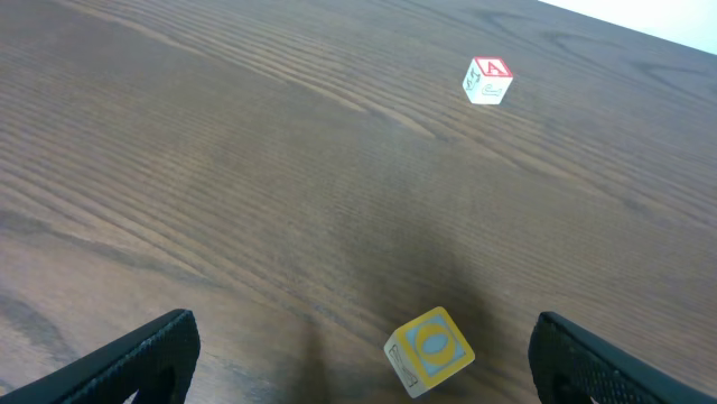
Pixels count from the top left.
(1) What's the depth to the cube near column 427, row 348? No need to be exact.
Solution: 17 centimetres
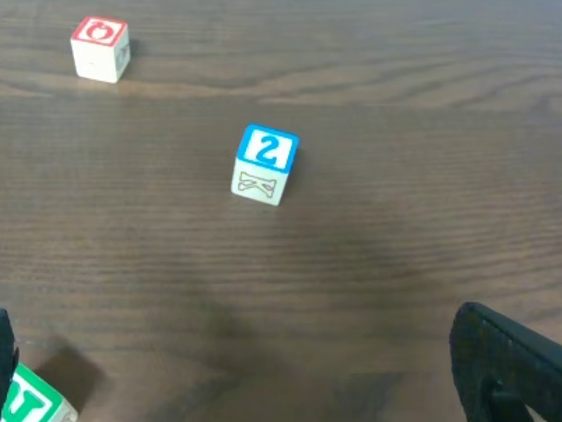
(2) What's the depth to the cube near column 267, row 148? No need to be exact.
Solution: 25 centimetres
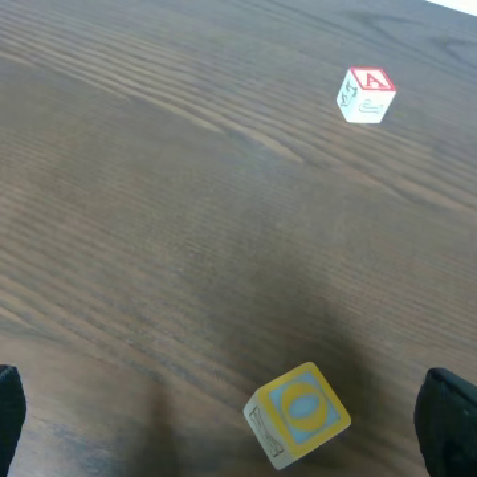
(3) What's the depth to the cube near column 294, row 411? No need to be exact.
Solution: 17 centimetres
